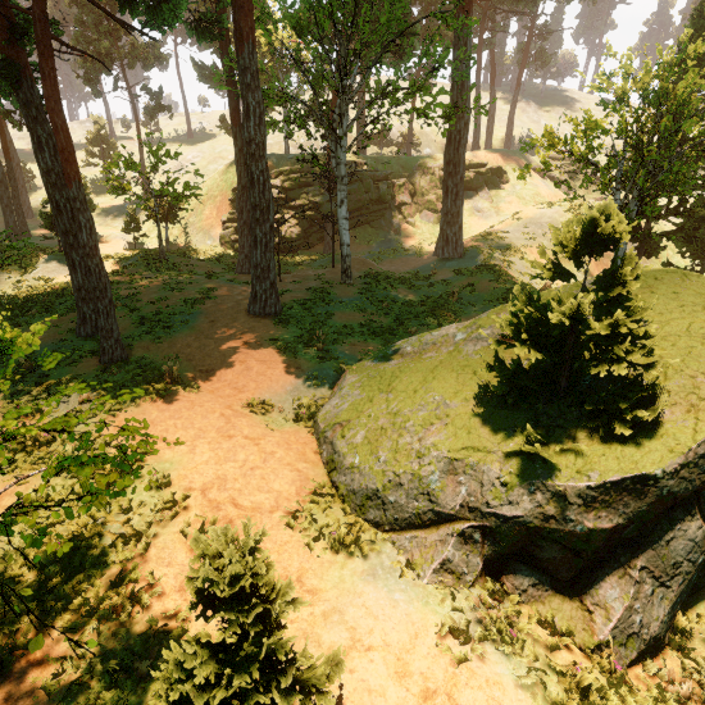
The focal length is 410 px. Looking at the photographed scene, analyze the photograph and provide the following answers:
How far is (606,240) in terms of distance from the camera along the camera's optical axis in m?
6.87

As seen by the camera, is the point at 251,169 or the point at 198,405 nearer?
the point at 198,405

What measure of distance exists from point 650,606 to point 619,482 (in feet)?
7.25

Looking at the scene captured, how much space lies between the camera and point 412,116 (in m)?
49.2

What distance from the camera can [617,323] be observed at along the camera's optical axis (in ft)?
23.7

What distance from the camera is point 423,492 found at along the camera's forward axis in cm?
827

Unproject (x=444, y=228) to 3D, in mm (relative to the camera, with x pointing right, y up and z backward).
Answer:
(6358, 8691, -28631)

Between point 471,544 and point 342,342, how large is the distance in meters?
9.99

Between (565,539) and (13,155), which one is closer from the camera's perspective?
(565,539)

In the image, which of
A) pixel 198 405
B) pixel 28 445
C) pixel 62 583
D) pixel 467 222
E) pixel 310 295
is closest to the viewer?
pixel 62 583

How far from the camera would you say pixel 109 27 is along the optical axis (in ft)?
126

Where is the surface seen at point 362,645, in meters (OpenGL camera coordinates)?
(0.14, -4.65, -6.72)

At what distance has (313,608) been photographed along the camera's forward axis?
7.31 meters

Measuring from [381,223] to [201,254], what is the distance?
1657cm

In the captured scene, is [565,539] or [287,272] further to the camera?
[287,272]

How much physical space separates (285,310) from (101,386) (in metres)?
8.72

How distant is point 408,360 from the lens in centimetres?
1226

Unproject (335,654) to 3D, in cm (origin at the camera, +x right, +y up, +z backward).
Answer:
(-23, -381, -532)

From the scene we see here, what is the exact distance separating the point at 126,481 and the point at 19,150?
96.3 meters

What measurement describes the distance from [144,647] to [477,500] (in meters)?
6.05

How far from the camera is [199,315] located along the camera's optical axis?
18133mm

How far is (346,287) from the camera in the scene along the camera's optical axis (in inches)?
903

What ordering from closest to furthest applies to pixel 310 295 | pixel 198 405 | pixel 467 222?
pixel 198 405
pixel 310 295
pixel 467 222
